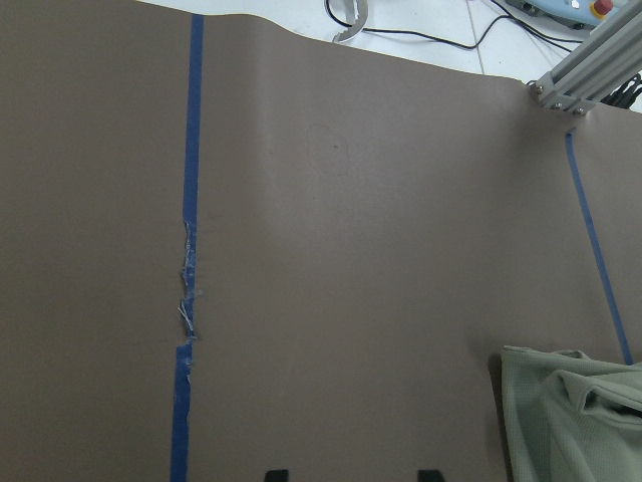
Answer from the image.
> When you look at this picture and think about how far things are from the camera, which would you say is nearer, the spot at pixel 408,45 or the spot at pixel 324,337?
spot at pixel 324,337
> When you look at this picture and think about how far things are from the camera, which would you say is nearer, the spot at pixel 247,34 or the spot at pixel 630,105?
spot at pixel 247,34
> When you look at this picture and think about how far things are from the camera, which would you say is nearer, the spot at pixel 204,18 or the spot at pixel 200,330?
spot at pixel 200,330
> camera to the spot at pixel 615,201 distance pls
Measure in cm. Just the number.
50.3
